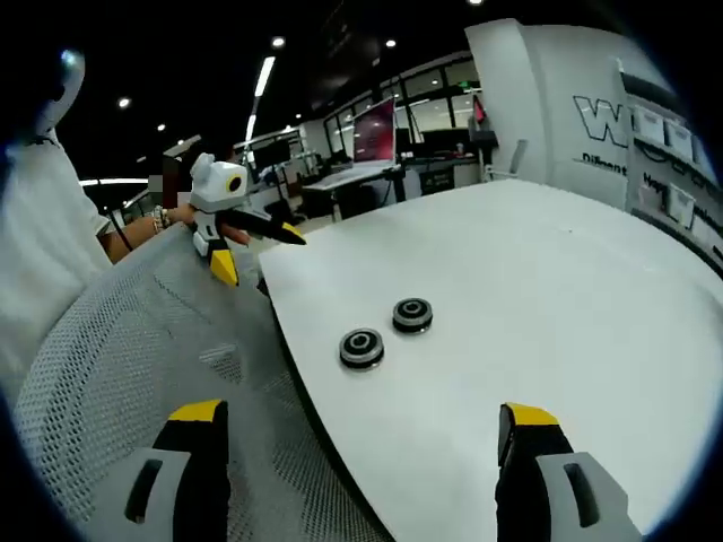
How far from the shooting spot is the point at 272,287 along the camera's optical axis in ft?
1.09

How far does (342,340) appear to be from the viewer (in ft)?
0.71

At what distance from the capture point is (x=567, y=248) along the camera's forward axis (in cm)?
29.6

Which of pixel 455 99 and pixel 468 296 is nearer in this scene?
pixel 468 296

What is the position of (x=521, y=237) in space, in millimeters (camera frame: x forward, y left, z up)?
(344, -271, 87)

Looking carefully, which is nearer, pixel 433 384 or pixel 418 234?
pixel 433 384

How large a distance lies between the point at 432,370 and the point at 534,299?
15.6cm

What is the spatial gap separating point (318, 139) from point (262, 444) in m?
5.04

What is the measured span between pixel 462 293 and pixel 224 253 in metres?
0.27

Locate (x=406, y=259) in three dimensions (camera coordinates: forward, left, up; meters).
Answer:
(0.336, -0.059, 0.041)

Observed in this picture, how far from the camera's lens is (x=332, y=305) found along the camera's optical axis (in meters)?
0.28

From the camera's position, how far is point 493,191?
588 millimetres

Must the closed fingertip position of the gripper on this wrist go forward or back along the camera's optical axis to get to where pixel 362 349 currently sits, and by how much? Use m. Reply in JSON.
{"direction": "forward", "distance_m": 0.080}

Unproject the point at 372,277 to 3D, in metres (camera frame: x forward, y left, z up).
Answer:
(0.313, -0.010, 0.014)

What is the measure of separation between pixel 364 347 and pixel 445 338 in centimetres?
7.6

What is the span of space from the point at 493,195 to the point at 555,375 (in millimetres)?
549

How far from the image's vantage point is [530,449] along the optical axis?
0.170ft

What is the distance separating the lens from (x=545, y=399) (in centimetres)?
13.6

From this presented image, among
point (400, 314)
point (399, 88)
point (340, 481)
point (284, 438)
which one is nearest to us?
point (340, 481)

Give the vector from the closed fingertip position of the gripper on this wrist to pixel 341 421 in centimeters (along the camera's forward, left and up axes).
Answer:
(3.6, 2.1, -4.0)

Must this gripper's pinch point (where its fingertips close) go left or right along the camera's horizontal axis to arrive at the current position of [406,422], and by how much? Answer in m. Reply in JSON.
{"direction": "right", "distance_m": 0.026}

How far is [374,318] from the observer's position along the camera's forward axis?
249 mm

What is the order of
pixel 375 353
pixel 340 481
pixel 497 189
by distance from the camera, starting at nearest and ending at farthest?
pixel 340 481 → pixel 375 353 → pixel 497 189

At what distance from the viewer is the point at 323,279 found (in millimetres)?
327

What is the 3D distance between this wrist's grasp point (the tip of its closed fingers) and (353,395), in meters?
0.06

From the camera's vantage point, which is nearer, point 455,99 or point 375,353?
point 375,353

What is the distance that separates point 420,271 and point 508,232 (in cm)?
21.1
